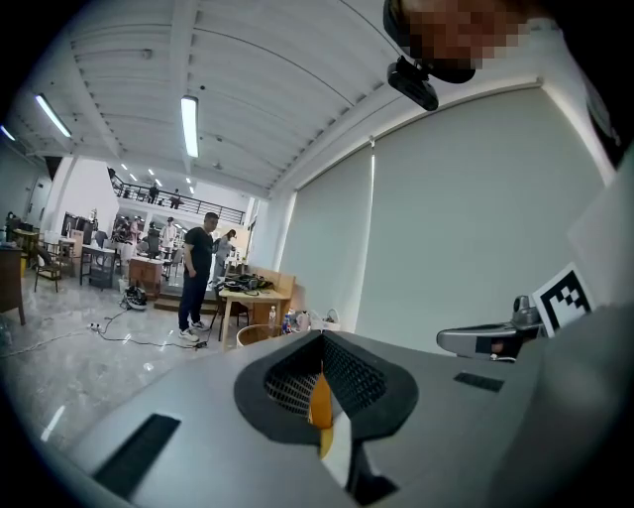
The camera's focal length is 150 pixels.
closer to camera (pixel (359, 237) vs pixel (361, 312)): pixel (361, 312)
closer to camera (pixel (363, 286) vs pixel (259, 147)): pixel (363, 286)
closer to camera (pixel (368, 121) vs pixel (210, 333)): pixel (368, 121)
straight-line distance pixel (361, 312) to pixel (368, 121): 1.78 metres
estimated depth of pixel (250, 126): 1.50 metres
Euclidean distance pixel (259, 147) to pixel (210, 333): 2.79 metres
